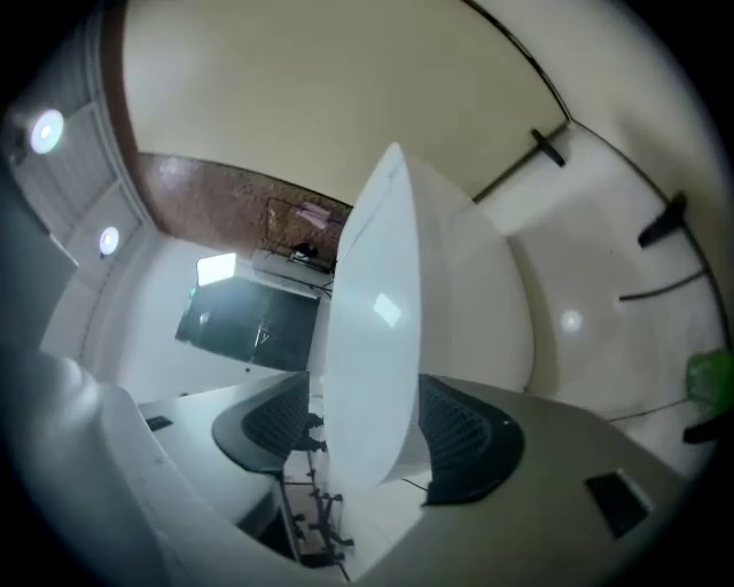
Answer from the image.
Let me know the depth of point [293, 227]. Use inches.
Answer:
112.5
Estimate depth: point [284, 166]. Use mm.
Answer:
575
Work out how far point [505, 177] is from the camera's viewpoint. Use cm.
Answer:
48.4
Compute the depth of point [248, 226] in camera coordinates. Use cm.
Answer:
286.5
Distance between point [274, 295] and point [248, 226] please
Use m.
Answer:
1.828
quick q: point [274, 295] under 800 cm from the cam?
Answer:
Yes
